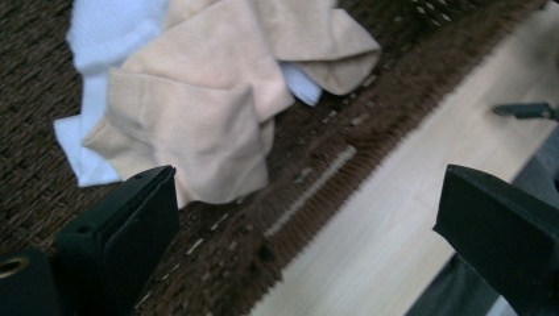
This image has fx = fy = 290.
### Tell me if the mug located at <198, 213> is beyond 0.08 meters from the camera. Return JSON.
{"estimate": null}

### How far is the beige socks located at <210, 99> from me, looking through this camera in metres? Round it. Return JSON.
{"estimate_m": 0.18}

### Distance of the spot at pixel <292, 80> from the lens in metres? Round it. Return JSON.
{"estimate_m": 0.22}

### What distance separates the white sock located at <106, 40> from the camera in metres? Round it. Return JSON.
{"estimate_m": 0.19}

